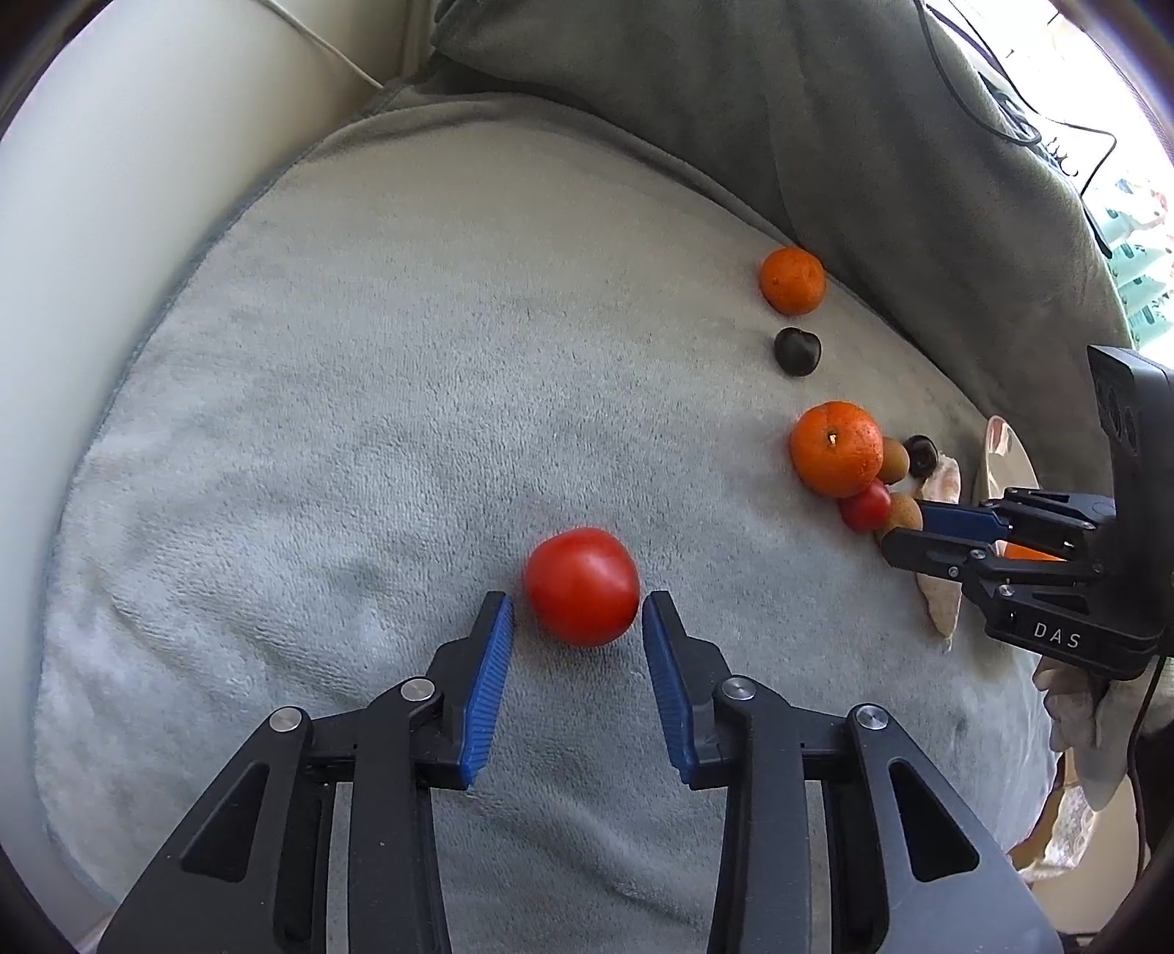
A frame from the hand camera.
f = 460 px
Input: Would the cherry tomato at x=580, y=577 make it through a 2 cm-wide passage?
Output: No
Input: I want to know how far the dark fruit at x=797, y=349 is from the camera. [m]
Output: 0.192 m
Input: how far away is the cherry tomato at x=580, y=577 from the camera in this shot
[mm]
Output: 116 mm
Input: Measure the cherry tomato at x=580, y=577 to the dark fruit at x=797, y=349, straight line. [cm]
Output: 15.6 cm
